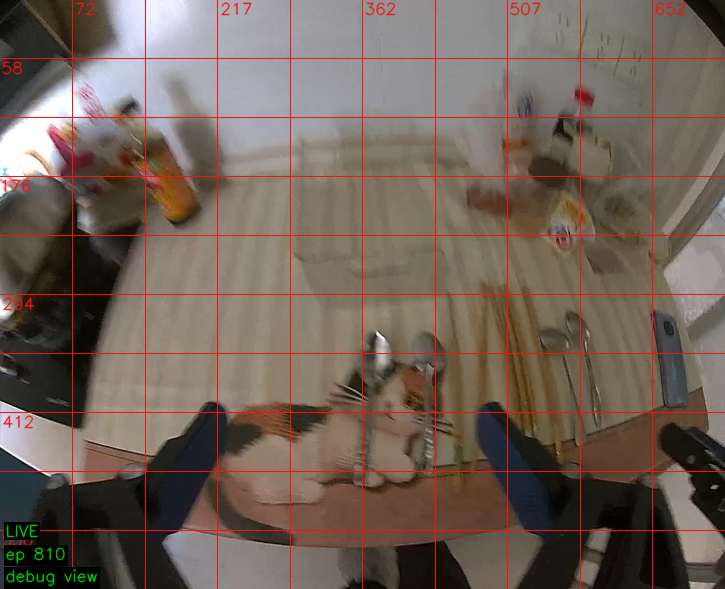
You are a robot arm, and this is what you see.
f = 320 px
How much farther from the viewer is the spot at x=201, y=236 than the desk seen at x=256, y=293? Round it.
About 7 cm
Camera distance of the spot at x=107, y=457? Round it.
About 28 cm
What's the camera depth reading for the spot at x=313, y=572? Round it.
About 74 cm
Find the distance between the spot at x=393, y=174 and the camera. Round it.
About 53 cm
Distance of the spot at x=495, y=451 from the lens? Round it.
About 10 cm
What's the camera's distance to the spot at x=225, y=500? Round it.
About 27 cm
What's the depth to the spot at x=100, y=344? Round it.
About 37 cm
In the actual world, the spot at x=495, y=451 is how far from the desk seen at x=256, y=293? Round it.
About 37 cm
